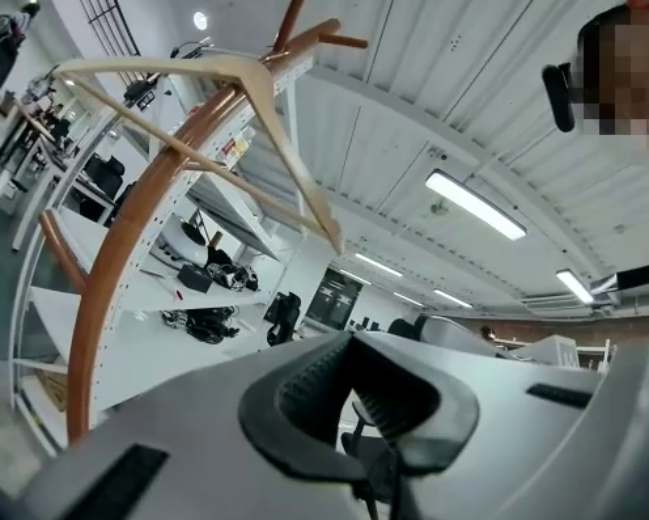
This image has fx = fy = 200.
Of point (367,296) and point (219,134), the camera is closer to point (219,134).
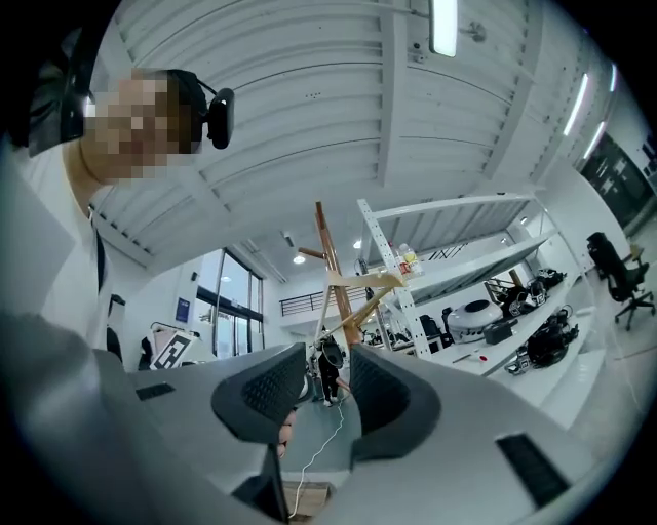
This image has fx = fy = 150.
Of point (375,154) and point (249,342), the camera is closer to point (375,154).
